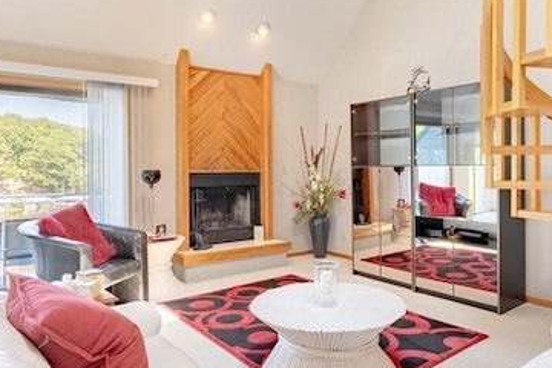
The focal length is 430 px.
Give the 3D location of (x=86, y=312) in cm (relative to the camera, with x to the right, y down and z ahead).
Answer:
(-55, 37, 133)

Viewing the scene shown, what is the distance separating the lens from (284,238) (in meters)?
5.49

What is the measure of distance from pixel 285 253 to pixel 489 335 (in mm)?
2560

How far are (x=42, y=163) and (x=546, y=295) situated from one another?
4557 mm

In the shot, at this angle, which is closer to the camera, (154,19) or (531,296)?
(531,296)

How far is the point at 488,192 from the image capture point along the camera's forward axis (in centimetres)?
337

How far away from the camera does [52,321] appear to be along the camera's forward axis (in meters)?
1.27

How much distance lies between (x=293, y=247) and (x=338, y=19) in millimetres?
2846

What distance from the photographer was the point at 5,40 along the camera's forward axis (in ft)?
12.7

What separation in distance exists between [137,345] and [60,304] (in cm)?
26

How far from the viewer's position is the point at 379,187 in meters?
4.38

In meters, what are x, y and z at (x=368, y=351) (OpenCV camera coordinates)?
(0.50, 0.89, 2.29)

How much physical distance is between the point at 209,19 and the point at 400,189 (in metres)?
2.53

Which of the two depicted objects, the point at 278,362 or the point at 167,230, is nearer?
the point at 278,362

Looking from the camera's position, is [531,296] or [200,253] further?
[200,253]

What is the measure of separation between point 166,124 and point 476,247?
326cm

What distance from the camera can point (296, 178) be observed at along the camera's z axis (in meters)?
5.60

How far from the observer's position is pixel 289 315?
230 cm

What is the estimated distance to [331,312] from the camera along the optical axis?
235 centimetres

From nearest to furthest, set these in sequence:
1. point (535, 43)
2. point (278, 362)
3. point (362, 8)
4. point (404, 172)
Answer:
point (278, 362)
point (535, 43)
point (404, 172)
point (362, 8)

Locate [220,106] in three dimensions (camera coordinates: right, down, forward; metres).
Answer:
(-0.62, -0.89, 5.00)

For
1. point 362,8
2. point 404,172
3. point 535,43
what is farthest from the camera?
point 362,8

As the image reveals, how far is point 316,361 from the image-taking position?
2230 mm
